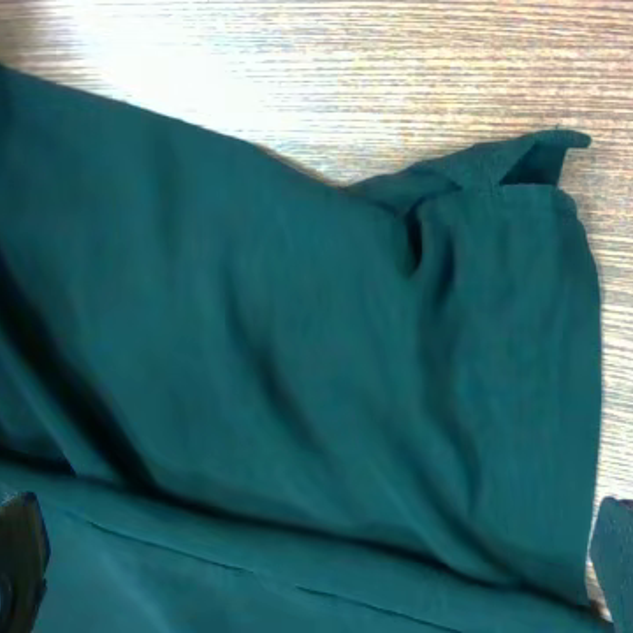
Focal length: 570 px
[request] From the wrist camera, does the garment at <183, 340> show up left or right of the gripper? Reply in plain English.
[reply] From the hand's current position, the garment at <183, 340> is to the left.
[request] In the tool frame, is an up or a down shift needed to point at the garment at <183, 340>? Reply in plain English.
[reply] To aim directly at the garment at <183, 340>, the end effector must shift, in its own frame, down.
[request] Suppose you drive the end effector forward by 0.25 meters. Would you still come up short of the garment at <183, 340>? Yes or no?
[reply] no
